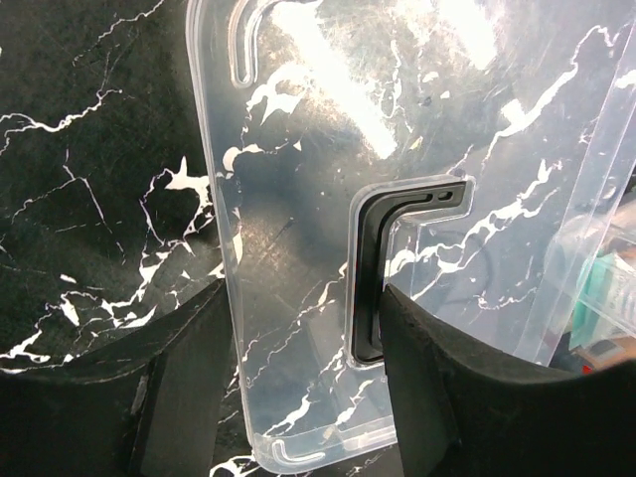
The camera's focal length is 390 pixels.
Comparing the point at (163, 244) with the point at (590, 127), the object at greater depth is the point at (590, 127).
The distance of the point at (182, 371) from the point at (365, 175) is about 12.1 centimetres.
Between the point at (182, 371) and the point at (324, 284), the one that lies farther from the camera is the point at (324, 284).
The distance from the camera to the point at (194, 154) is 15.2 centimetres.
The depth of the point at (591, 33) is 18.3 centimetres.
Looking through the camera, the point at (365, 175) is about 17.8 centimetres away.
